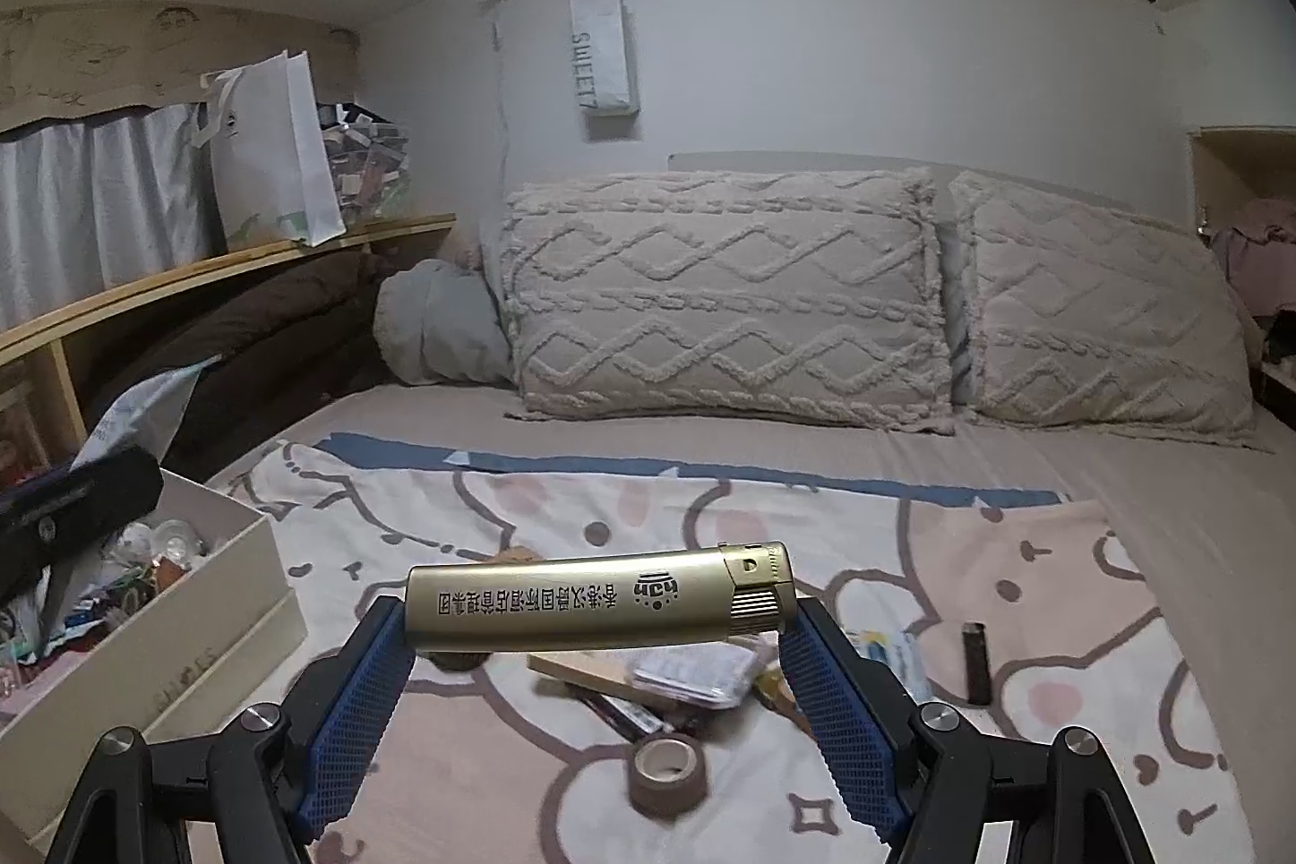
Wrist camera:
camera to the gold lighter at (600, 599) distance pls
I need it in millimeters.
Somewhere near 106 mm.
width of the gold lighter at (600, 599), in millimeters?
About 19 mm across.
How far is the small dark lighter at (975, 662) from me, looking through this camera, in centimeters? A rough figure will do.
The camera is 29 cm from the small dark lighter at (975, 662).
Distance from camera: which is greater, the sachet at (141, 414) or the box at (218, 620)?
The box, it's more distant.
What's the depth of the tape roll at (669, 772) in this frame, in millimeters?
Depth: 244 mm.
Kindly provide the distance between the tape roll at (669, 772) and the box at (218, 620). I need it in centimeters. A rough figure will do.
Roughly 31 cm in a straight line.
